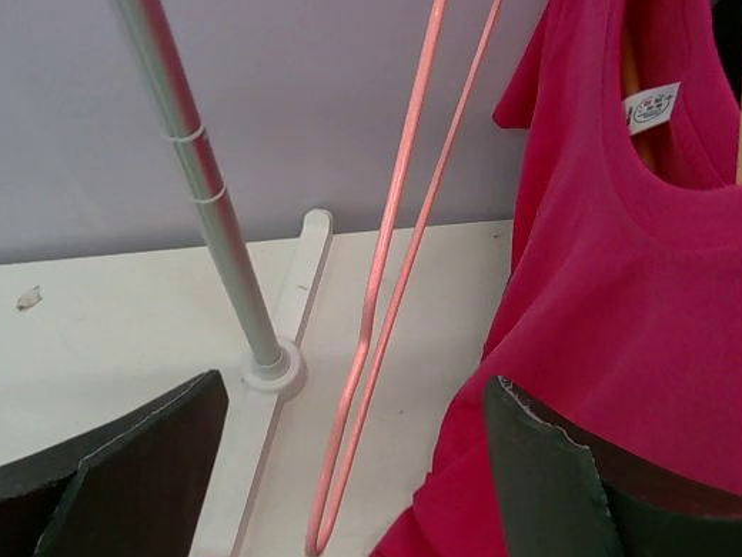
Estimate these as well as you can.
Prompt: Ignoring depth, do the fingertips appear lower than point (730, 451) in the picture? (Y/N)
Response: N.

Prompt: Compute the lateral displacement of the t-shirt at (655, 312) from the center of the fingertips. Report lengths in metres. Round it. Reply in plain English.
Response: The arm's lateral step to align the jaws with the t-shirt at (655, 312) is 0.11 metres right.

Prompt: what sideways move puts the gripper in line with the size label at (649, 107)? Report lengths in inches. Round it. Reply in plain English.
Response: The left/right displacement of the size label at (649, 107) relative to the tool tip is 5 inches right.

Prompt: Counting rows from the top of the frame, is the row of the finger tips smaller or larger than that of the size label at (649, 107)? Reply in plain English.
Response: The row number is larger for the finger tips.

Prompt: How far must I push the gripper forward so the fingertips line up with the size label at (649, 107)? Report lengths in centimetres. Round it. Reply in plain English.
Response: Counting only the direction the gripper points, the size label at (649, 107) is ahead of the jaw tips by 14 centimetres.

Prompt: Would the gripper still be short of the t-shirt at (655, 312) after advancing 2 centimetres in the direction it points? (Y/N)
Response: Y

